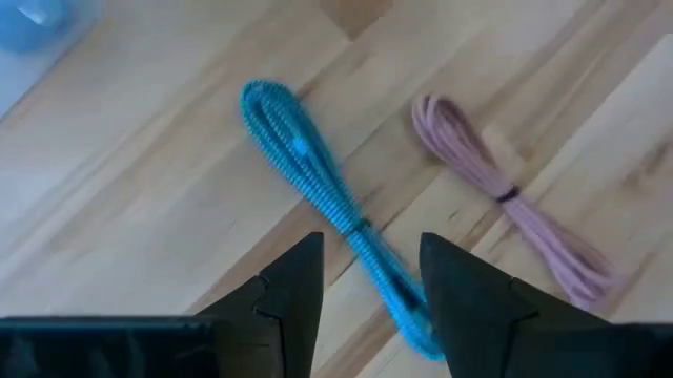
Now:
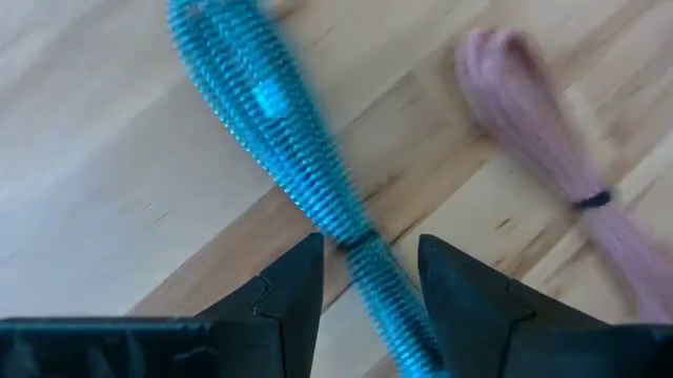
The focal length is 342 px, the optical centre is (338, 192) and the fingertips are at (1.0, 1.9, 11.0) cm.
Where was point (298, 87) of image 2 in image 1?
[316, 137]
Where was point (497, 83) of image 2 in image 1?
[437, 128]
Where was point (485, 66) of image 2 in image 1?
[428, 118]
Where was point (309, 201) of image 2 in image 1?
[325, 205]
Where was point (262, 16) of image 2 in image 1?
[294, 97]
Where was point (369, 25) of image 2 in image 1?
[356, 96]
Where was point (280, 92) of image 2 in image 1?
[307, 141]
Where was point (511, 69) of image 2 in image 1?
[446, 118]
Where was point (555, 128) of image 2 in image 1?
[477, 153]
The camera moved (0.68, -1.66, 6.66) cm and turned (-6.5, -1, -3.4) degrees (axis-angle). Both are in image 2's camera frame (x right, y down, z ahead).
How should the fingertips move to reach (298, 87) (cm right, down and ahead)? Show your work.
Same point in image 1: (316, 137)
Lens distortion: small
Corrected for the turn = (316, 137) rotated by (6.5, 1, 3.4) degrees = (326, 95)
Parallax in x = 326 - 298 = 28 px
Pixels from centre = 326 - 338 = -12 px
Depth = (focal length * move right - pixels from centre * move ahead) / parallax = (342 * 0.68 - (-12) * 6.66) / 28 = (232.56 - (-79.92)) / 28 = 312.48 / 28 = 11.2 cm
Right of the camera = (x - centre x) * depth / focal length = (298 - 338) * 11.2 / 342 = -1.3 cm
Down from the camera = (y - centre y) * depth / focal length = (87 - 192) * 11.2 / 342 = -3.4 cm
Offset = (right, down, depth) - fingertips = (-1.3, -3.4, 11.2) - (1.0, 1.9, 11.0) = (-2.3, -5.3, 0.2) cm
If I closed now, would that point be between the fingertips? no
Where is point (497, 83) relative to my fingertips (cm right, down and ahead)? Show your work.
Same point in image 1: (437, 128)
Lens distortion: small
Corrected for the turn = (437, 128) rotated by (6.5, 1, 3.4) degrees = (451, 93)
Parallax in x = 451 - 497 = -46 px
Pixels from centre = 451 - 338 = 113 px
Depth = (focal length * move right - pixels from centre * move ahead) / parallax = (342 * 0.68 - 113 * 6.66) / (-46) = (232.56 - 752.58) / (-46) = -520.02 / (-46) = 11.3 cm
Right of the camera = (x - centre x) * depth / focal length = (497 - 338) * 11.3 / 342 = 5.3 cm
Down from the camera = (y - centre y) * depth / focal length = (83 - 192) * 11.3 / 342 = -3.6 cm
Offset = (right, down, depth) - fingertips = (5.3, -3.6, 11.3) - (1.0, 1.9, 11.0) = (4.3, -5.5, 0.3) cm
If I closed now, would that point be between the fingertips? no
